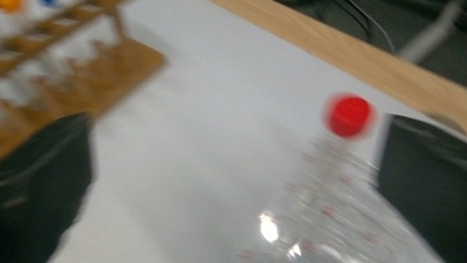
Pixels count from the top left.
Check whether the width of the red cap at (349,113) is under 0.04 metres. yes
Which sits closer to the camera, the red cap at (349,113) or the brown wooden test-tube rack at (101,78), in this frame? the red cap
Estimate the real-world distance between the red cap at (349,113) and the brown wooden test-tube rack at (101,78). 0.258 metres
